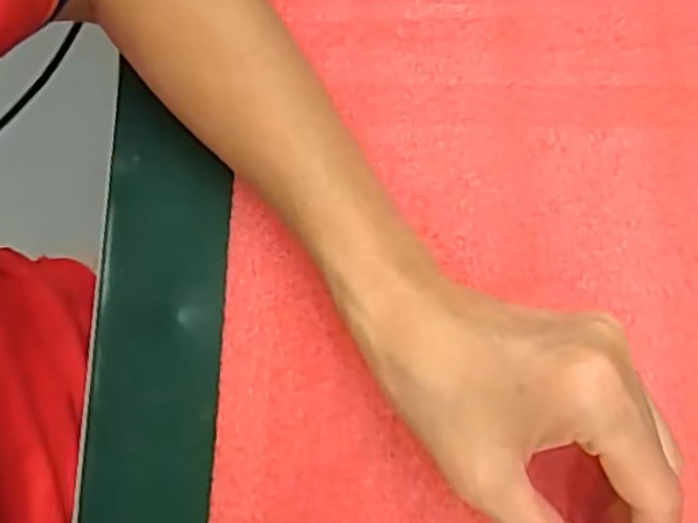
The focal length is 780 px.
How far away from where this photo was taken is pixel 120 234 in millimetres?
342

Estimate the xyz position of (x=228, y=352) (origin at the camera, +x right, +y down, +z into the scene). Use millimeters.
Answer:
(-47, 35, 315)

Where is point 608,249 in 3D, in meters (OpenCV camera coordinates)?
(0.104, -0.005, 0.313)

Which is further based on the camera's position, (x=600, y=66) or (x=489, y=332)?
(x=600, y=66)

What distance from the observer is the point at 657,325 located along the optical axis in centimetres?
30.4

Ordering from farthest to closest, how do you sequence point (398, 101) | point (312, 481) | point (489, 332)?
point (398, 101) > point (312, 481) > point (489, 332)

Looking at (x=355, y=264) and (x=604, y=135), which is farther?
(x=604, y=135)

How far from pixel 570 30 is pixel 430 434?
19.1cm

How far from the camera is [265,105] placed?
284 mm

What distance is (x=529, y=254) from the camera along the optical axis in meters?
0.315

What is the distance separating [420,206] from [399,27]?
0.272 feet

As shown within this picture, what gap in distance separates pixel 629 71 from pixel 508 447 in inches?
6.98

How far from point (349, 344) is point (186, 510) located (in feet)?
0.280

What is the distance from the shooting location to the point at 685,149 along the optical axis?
0.318 m

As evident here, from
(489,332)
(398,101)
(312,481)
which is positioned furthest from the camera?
(398,101)

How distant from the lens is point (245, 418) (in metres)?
0.309

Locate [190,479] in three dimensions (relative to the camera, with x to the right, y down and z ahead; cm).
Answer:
(-5.9, 8.2, 30.8)

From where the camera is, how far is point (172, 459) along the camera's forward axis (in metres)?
0.311

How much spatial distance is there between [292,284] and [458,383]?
0.098 metres

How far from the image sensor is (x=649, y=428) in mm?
225

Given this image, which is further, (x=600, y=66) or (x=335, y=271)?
(x=600, y=66)

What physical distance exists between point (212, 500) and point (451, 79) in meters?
0.194

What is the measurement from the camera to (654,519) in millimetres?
225
